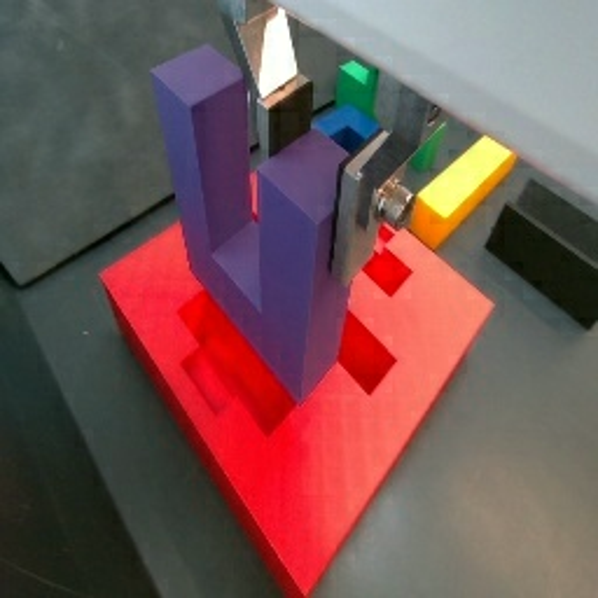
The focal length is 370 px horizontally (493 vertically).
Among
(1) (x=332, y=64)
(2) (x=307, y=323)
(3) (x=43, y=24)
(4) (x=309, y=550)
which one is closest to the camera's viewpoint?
(2) (x=307, y=323)

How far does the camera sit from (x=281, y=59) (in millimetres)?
127

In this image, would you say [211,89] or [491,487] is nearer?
[211,89]

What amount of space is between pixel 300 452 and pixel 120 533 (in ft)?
0.418

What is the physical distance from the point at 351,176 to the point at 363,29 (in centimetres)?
3.7

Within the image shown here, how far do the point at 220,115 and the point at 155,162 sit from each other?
27.8 cm

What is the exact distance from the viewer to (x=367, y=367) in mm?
303

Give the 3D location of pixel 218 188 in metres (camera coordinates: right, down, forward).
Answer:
(-0.036, -0.042, 0.179)

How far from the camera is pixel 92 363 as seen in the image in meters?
0.311

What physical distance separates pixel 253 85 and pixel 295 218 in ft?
0.126

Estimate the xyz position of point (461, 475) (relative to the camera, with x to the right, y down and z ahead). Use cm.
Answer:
(13.3, 10.3, 28.6)

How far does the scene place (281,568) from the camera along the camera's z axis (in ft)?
0.682

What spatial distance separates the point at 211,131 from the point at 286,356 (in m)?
0.084

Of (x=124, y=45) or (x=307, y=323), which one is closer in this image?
(x=307, y=323)

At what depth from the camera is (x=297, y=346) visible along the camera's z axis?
0.538 ft

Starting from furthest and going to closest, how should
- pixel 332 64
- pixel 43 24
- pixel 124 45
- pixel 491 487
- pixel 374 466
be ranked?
1. pixel 332 64
2. pixel 124 45
3. pixel 43 24
4. pixel 491 487
5. pixel 374 466

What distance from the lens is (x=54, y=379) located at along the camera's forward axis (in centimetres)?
30.0

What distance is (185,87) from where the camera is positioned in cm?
15.3

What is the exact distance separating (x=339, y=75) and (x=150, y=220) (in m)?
0.314

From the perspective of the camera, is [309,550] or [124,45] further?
[124,45]

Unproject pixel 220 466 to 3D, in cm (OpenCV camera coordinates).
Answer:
(-4.4, 7.6, 22.4)

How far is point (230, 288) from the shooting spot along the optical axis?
19.7 centimetres

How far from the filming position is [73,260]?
36.6 centimetres
